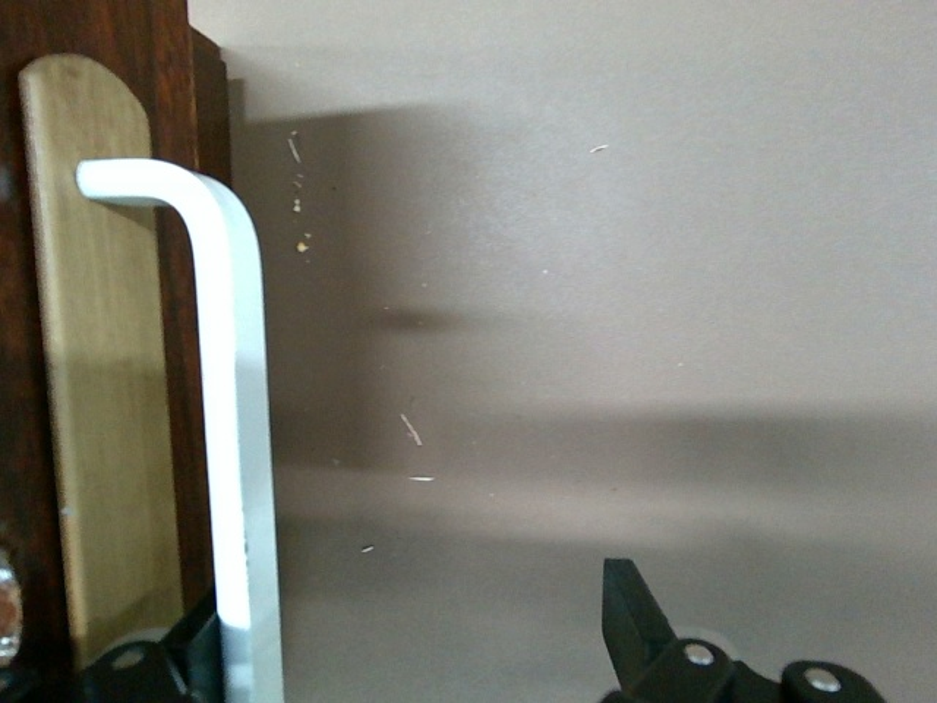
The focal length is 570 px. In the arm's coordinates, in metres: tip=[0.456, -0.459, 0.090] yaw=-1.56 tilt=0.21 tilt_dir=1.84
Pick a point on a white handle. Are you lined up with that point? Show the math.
White handle: pixel (229, 286)
Spot straight below the gripper: (494, 463)
Gap right in the image ≈ -0.026 m
Gap up in the image ≈ 0.083 m
Image right, in the arm's axes = (cos(yaw), sin(yaw)) = (cos(-1.56), sin(-1.56)) = (0.011, -1.000)
Image up, in the arm's axes = (-sin(yaw), cos(yaw)) = (1.000, 0.011)
Move = gap right × image right + gap up × image up = -0.026 × (0.011, -1.000) + 0.083 × (1.000, 0.011) = (0.083, 0.027) m
Goal = tip + move = (0.456, -0.459) + (0.083, 0.027) = (0.539, -0.432) m
Distance to move = √(0.083² + 0.027²) = 0.087 m
Lined up (within 0.02 m)? 0.087 ≥ 0.02, so no
